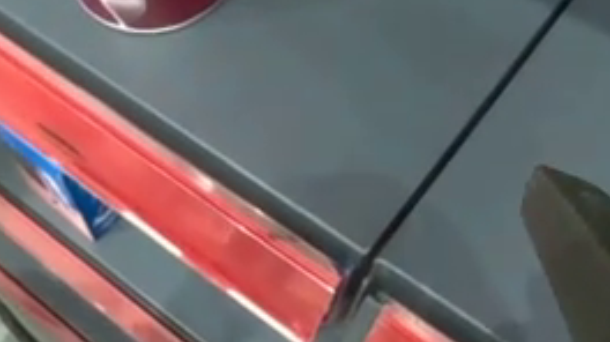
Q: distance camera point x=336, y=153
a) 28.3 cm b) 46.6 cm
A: a
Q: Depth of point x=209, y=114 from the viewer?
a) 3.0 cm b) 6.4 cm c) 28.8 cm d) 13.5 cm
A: c
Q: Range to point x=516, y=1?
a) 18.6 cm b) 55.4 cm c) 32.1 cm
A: c
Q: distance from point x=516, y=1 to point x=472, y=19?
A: 2.0 cm
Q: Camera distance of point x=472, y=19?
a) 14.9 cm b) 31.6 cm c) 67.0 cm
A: b
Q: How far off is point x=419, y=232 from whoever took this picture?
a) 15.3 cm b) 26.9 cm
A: b
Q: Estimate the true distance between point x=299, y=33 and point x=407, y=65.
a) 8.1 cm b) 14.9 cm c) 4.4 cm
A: c
